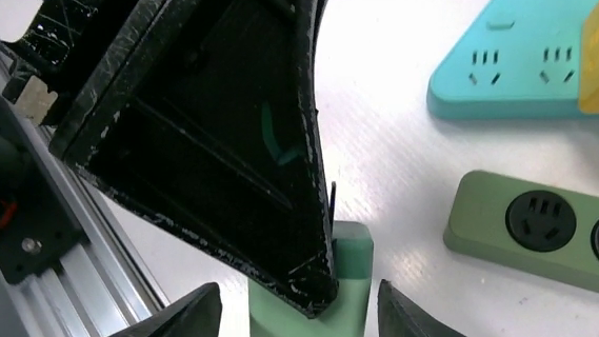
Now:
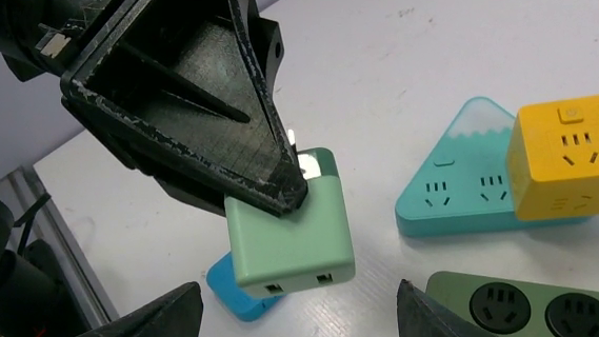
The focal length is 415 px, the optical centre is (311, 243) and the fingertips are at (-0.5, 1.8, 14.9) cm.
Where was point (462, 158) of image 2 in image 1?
[525, 19]
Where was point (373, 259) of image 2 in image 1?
[395, 144]
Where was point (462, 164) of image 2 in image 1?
[524, 28]
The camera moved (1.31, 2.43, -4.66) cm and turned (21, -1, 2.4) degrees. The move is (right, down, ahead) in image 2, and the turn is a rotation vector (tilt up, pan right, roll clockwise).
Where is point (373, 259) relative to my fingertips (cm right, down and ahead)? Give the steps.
In image 1: (395, 144)
Lens distortion: small
With the camera's turn undone = (395, 144) rotated by (-21, 1, -2.4) degrees = (400, 295)
Disparity in y = 295 - 259 = 36 px
Pixels from centre = 295 - 243 = 52 px
Depth = (focal length × move down - pixels from centre × move ahead) / disparity = (415 × 2.43 - 52 × (-4.66)) / 36 = (1008.45 - (-242.32)) / 36 = 1250.77 / 36 = 34.7 cm
Right of the camera = (x - centre x) × depth / focal length = (373 - 311) × 34.7 / 415 = 5.2 cm
Down from the camera = (y - centre y) × depth / focal length = (259 - 243) × 34.7 / 415 = 1.3 cm
Offset = (right, down, depth) - fingertips = (5.2, 1.3, 34.7) - (-0.5, 1.8, 14.9) = (5.7, -0.5, 19.8) cm
Between the fingers? no
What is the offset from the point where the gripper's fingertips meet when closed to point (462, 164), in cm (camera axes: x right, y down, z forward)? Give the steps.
In image 1: (524, 28)
Lens distortion: small
With the camera's turn undone = (524, 28) rotated by (-21, 1, -2.4) degrees = (504, 188)
Disparity in x = 504 - 462 = 42 px
Pixels from centre = 504 - 311 = 193 px
Depth = (focal length × move right - pixels from centre × move ahead) / disparity = (415 × 1.31 - 193 × (-4.66)) / 42 = (543.65 - (-899.38)) / 42 = 1443.03 / 42 = 34.4 cm
Right of the camera = (x - centre x) × depth / focal length = (462 - 311) × 34.4 / 415 = 12.5 cm
Down from the camera = (y - centre y) × depth / focal length = (164 - 243) × 34.4 / 415 = -6.5 cm
Offset = (right, down, depth) - fingertips = (12.5, -6.5, 34.4) - (-0.5, 1.8, 14.9) = (13.0, -8.3, 19.5) cm
Between the fingers? no
